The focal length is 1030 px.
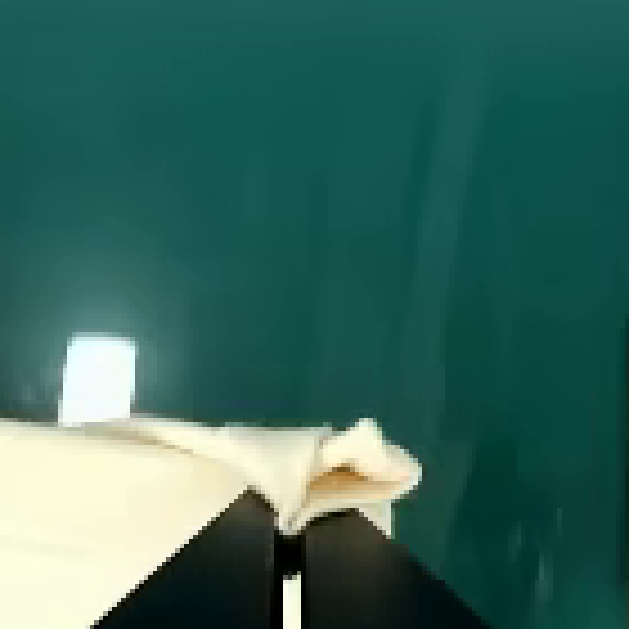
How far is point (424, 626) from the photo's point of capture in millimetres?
110

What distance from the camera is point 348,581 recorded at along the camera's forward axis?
122mm

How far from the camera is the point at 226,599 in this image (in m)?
0.118

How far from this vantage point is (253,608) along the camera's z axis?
0.121m

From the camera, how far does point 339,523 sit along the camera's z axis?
142mm

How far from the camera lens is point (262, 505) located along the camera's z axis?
0.490ft

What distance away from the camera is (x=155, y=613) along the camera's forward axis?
113 millimetres

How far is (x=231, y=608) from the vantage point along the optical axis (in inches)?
4.57

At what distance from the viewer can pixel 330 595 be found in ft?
0.393
